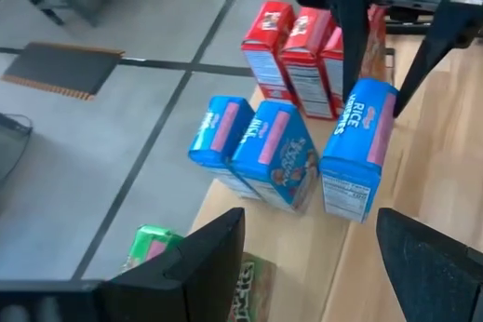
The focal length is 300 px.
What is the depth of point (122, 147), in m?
2.016
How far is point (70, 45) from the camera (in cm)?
282.8
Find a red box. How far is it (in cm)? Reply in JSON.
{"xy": [265, 37], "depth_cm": 32.7}
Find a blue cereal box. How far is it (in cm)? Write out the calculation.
Position in the image: (351, 166)
Endpoints: (329, 139), (383, 156)
Size in pixels = sqrt((383 - 329)^2 + (156 - 139)^2) = 57 px
True size ≈ 3.7 cm
Distance = focal length * true size / size in pixels = 300 * 3.7 / 57 = 19.5 cm
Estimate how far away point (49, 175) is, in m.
2.115
